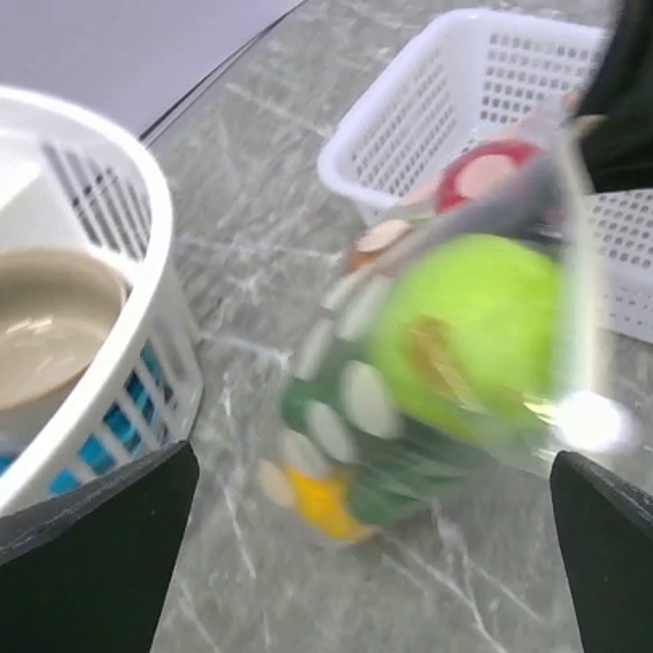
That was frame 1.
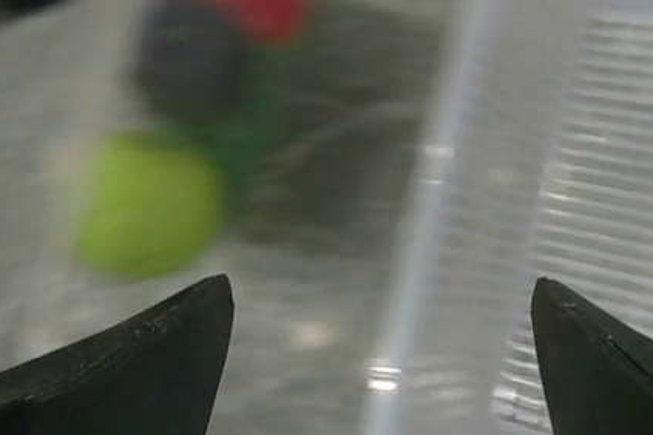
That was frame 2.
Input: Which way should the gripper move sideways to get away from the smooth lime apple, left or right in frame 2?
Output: right
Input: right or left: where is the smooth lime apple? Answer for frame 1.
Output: right
